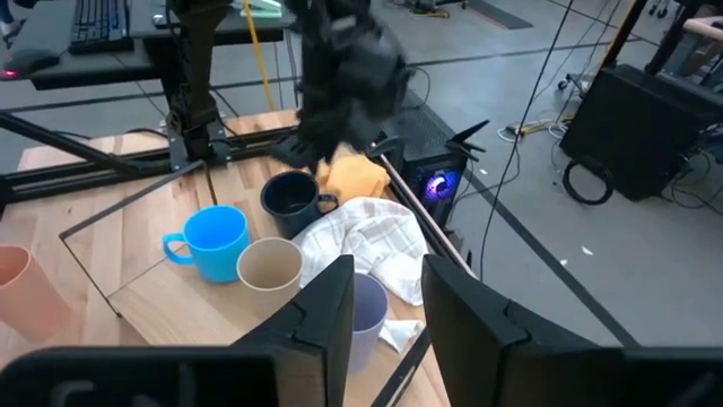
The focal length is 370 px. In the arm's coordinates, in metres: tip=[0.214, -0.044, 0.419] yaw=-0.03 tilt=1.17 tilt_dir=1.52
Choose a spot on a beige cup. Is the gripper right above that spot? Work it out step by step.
Beige cup: pixel (269, 260)
Spot straight below the gripper: below the picture
Error right in the picture ~ -0.110 m
Error up in the picture ~ 0.244 m
Picture right, in the arm's axes = (cos(yaw), sin(yaw)) = (cos(-0.03), sin(-0.03)) = (1.000, -0.030)
Picture up, in the arm's axes = (-sin(yaw), cos(yaw)) = (0.030, 1.000)
Move = error right * picture right + error up * picture up = -0.110 * (1.000, -0.030) + 0.244 * (0.030, 1.000) = (-0.103, 0.247) m
Target = tip + move = (0.214, -0.044) + (-0.103, 0.247) = (0.111, 0.203) m
Length of the move = sqrt((-0.103)**2 + 0.247**2) = 0.268 m
Lined up (within 0.02 m)? 0.268 >= 0.02, so no
